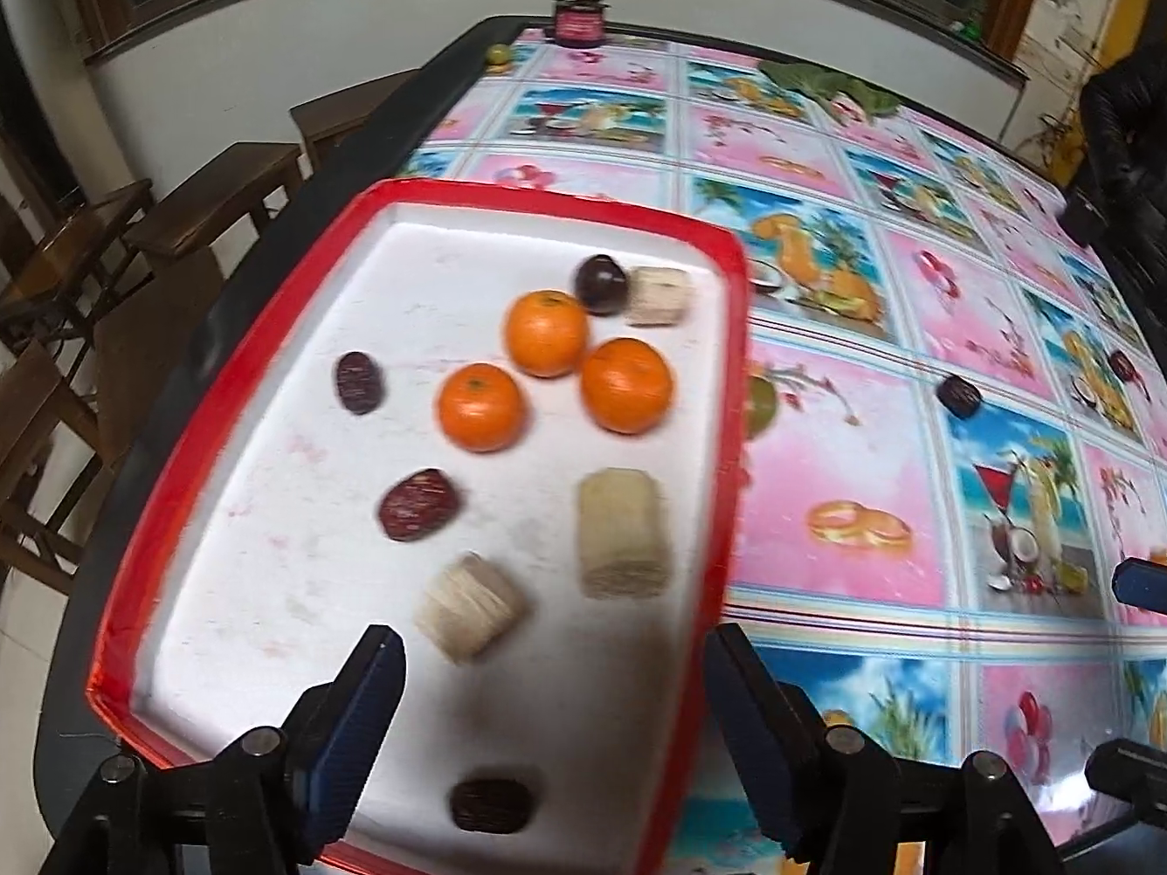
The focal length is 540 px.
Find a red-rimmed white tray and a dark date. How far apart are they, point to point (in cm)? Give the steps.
Red-rimmed white tray: at (256, 568), depth ≈ 18.5 cm
Dark date: at (421, 505), depth ≈ 18.1 cm
Offset in the image plane ≈ 7.4 cm
Depth offset = 18.5 - 18.1 = 0.4 cm
Distance = √(offset in the image plane² + depth offset²) = √(7.4² + 0.4²) = 7.4 cm
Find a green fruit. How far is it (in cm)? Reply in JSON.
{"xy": [761, 398], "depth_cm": 20.8}
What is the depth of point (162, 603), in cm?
17.1
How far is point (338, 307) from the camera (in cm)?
24.9
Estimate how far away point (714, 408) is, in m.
0.219
